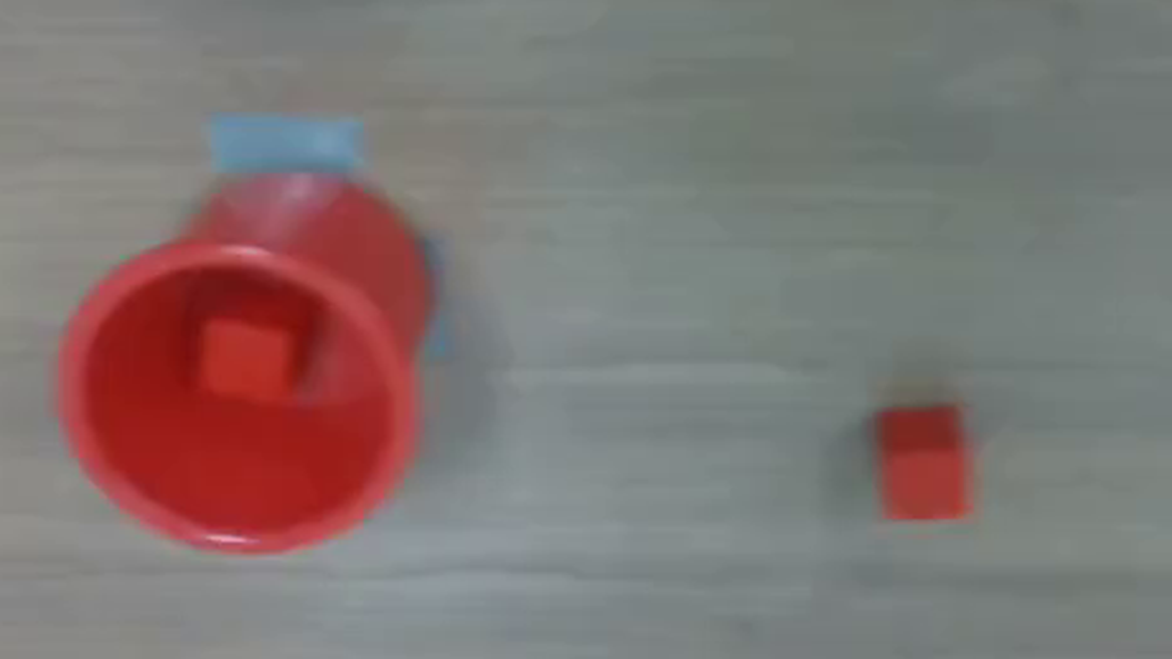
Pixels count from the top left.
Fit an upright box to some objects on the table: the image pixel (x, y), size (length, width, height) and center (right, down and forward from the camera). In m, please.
- red cup: [247, 380], [0.091, 0.091, 0.076], [-0.088, 0.001, 0.447] m

